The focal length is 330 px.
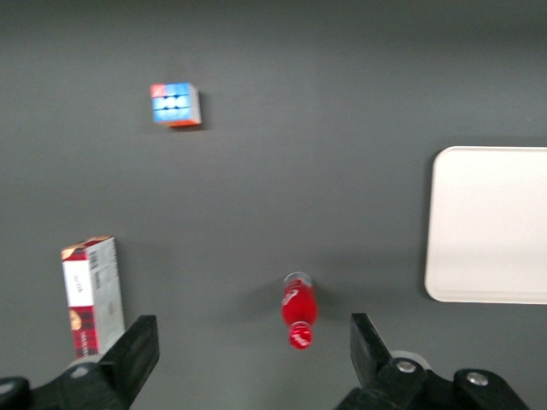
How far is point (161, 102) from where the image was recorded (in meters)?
0.503

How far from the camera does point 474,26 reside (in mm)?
520

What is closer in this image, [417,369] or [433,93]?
[417,369]

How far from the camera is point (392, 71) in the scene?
53.3 centimetres

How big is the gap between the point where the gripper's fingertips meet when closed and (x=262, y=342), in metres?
0.477

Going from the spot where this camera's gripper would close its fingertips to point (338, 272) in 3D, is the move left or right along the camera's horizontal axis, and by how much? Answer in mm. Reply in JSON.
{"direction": "right", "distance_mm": 122}

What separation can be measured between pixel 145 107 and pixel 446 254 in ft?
1.862

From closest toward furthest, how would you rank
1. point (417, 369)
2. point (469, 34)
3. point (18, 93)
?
point (417, 369), point (469, 34), point (18, 93)

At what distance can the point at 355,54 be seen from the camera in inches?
20.93

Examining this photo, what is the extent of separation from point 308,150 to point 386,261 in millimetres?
235

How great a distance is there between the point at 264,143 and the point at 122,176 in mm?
252

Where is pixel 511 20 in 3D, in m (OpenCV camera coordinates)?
(0.368, -0.295, 0.517)

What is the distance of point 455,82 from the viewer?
1.744 ft

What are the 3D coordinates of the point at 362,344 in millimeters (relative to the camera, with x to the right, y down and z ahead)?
(32, 50, 121)

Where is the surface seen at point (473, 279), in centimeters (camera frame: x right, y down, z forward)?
(34.0, 12.1, 56.8)

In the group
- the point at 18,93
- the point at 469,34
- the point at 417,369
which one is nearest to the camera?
the point at 417,369

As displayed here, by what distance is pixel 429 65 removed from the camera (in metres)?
0.530

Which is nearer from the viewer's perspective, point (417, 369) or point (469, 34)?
point (417, 369)

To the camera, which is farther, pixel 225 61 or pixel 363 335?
pixel 225 61

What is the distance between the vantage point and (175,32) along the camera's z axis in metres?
0.537

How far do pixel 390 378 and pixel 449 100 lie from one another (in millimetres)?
553

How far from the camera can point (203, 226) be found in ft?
1.893

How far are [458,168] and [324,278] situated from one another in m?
0.289

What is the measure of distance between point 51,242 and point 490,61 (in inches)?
31.61

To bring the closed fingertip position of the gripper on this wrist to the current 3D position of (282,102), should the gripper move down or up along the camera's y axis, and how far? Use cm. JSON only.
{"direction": "up", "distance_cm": 22.9}

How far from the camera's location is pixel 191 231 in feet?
1.899

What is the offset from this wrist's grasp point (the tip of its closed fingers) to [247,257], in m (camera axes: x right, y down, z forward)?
(-0.038, 0.032, 0.418)
